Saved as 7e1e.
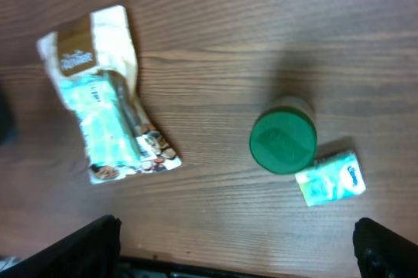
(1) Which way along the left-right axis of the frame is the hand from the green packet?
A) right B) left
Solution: B)
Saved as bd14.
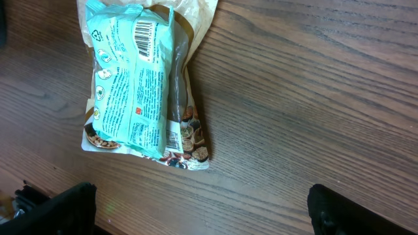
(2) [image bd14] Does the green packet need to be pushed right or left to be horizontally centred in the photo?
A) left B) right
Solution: B)
